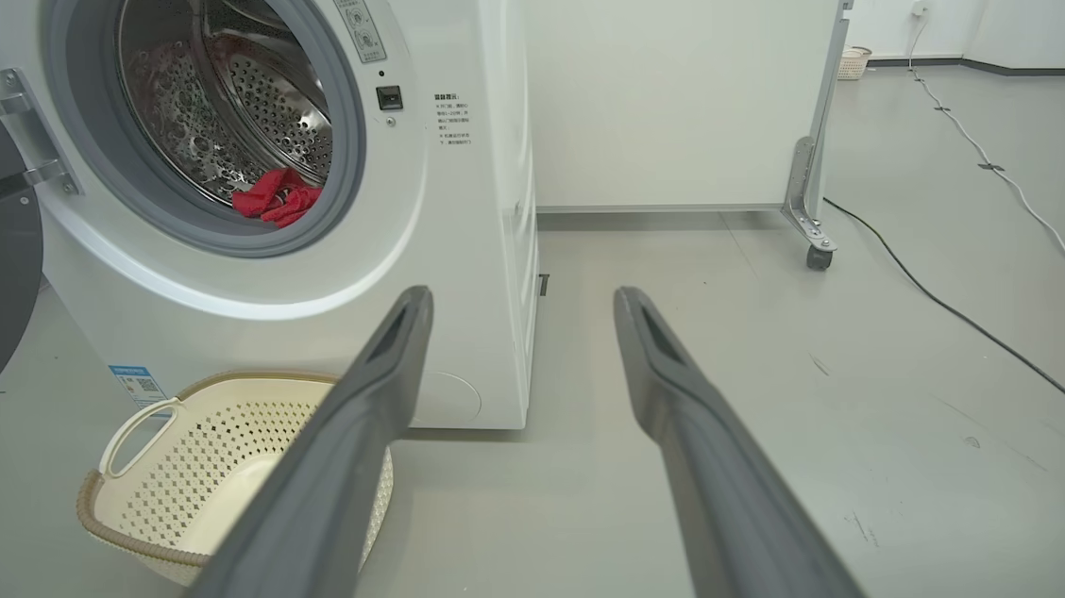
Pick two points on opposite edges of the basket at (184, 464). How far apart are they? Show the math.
Real span: about 21.5 cm
Endpoints: (124, 550), (251, 371)
Span in pixels = sqrt((251 - 124)^2 + (550 - 371)^2) = 219 px
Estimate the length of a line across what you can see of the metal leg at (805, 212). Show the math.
Real span: about 23.8 cm
Endpoints: (794, 154), (816, 269)
Span in pixels = sqrt((816 - 794)^2 + (269 - 154)^2) = 117 px
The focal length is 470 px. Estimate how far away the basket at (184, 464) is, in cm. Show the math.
Distance from the camera = focal length * real span / span in pixels = 470 * 21.5 / 219 = 46.1 cm
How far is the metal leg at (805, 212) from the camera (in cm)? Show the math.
Distance from the camera = focal length * real span / span in pixels = 470 * 23.8 / 117 = 95.6 cm
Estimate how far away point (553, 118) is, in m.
0.960
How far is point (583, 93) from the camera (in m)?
0.924
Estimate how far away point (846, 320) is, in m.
0.783
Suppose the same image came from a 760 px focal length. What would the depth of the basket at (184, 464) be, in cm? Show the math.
Distance from the camera = focal length * real span / span in pixels = 760 * 21.5 / 219 = 74.6 cm
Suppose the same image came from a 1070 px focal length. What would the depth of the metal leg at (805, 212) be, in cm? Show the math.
Distance from the camera = focal length * real span / span in pixels = 1070 * 23.8 / 117 = 217.7 cm
